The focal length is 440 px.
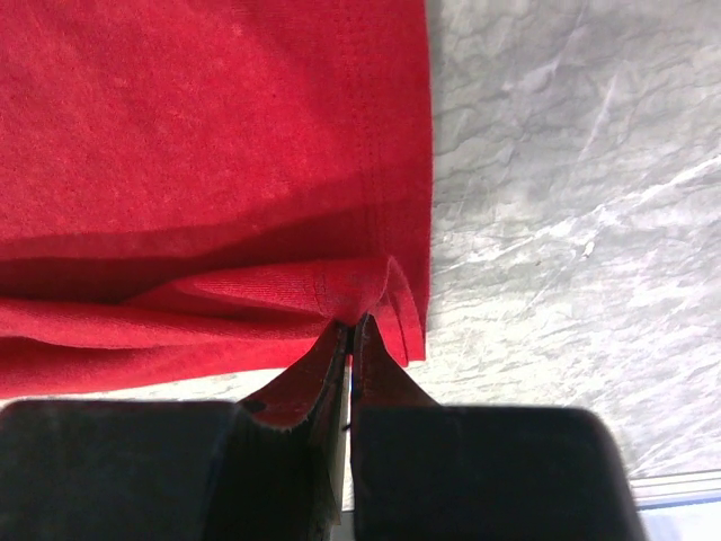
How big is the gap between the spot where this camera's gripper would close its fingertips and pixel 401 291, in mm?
39

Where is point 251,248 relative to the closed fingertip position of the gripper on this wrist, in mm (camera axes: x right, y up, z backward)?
(-40, 26, -22)

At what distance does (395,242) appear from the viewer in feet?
0.566

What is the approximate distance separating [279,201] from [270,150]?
0.020m

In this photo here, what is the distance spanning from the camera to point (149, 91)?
0.421ft

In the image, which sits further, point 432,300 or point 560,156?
point 432,300

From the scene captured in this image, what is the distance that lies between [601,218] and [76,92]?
188 millimetres

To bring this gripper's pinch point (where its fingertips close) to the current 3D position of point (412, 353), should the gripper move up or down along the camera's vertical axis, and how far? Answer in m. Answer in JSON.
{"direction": "down", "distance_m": 0.025}

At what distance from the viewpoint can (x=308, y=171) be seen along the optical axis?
0.150 m

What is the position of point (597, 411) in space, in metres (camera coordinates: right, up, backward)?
(0.152, -0.095, -0.292)

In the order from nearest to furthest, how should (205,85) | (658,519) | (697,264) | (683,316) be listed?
(205,85)
(697,264)
(683,316)
(658,519)

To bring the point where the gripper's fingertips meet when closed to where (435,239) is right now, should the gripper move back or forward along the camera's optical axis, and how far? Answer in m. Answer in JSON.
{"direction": "forward", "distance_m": 0.028}

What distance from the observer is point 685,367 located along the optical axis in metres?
0.263

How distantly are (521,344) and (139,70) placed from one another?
0.668 ft

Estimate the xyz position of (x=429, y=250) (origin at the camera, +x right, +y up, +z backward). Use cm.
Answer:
(2.4, 0.7, -17.7)

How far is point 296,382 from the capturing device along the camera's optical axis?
0.088 meters

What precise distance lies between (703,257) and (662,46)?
11.0cm

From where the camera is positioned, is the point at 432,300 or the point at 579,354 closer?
the point at 432,300

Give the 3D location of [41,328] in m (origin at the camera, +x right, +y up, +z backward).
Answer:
(-0.134, -0.025, -0.179)

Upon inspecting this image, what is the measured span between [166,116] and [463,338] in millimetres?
163

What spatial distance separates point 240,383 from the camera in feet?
0.778

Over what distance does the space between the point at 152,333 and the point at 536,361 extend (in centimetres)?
19.4

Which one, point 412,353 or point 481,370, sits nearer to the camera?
point 412,353

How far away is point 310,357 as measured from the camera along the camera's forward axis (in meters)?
0.104

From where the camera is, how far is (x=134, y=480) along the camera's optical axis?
0.100 feet

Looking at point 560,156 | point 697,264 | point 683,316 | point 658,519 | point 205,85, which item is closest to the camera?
point 205,85

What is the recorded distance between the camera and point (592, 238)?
184 millimetres
